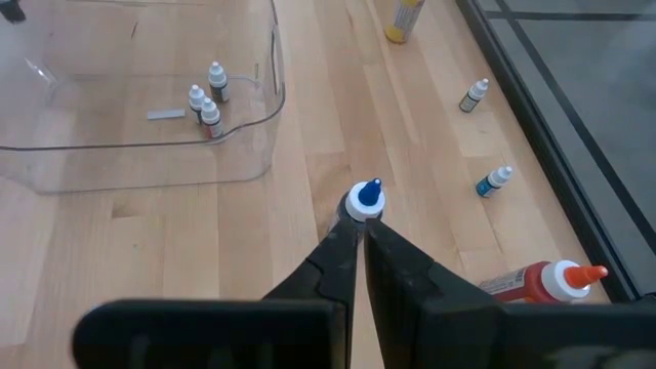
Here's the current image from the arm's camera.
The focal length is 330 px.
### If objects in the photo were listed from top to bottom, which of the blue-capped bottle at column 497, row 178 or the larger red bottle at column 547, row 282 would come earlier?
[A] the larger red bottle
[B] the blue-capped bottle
B

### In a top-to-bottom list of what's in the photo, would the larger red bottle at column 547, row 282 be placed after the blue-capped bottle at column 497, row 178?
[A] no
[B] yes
B

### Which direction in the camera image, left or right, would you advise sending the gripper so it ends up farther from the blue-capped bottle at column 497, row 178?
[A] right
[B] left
B

